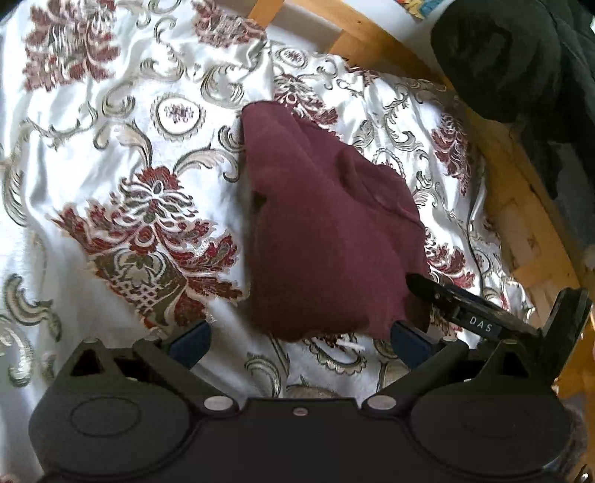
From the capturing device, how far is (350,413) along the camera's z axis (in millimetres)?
57

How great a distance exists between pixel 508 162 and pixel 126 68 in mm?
728

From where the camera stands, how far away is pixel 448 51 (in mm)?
323

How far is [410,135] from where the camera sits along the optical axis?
44.5 centimetres

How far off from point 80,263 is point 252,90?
0.961 feet

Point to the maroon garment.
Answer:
(327, 241)

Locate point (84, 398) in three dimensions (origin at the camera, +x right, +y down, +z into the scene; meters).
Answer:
(-0.057, 0.037, 0.049)

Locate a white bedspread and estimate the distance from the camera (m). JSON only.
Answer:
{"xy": [92, 178], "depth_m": 0.183}

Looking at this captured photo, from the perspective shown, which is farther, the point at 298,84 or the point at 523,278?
the point at 523,278

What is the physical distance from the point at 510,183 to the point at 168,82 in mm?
668

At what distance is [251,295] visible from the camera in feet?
0.71

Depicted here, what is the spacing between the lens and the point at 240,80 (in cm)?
30.9

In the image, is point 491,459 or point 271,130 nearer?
point 491,459

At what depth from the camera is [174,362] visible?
79mm

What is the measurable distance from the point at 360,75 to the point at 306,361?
52.1 centimetres

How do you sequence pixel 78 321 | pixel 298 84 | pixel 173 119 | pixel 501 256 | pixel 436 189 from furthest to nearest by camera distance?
1. pixel 501 256
2. pixel 436 189
3. pixel 298 84
4. pixel 173 119
5. pixel 78 321

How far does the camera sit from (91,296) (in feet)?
0.43

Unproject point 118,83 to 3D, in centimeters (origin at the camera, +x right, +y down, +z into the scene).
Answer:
(-21.1, -20.0, 22.2)

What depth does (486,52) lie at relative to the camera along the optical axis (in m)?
0.28
